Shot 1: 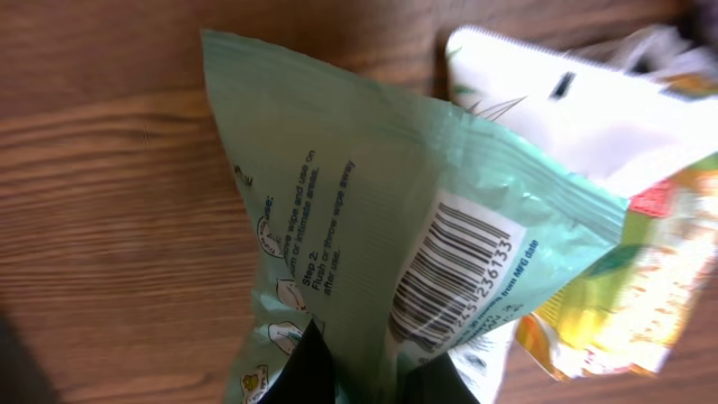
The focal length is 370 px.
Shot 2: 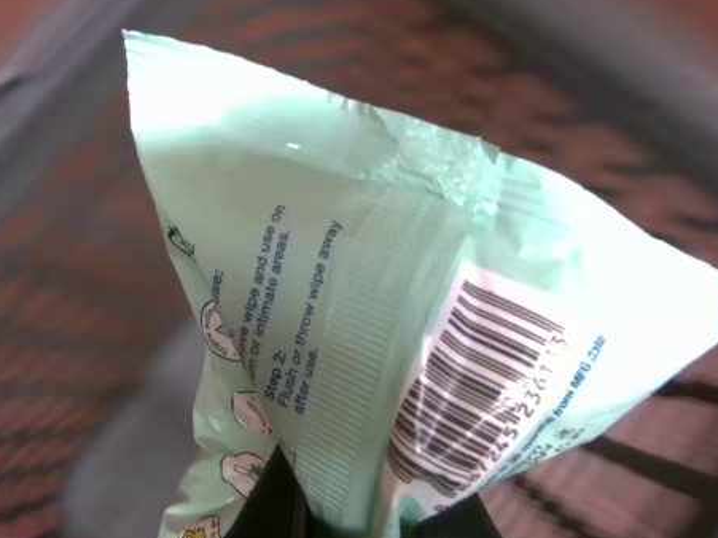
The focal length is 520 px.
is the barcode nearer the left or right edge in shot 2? right
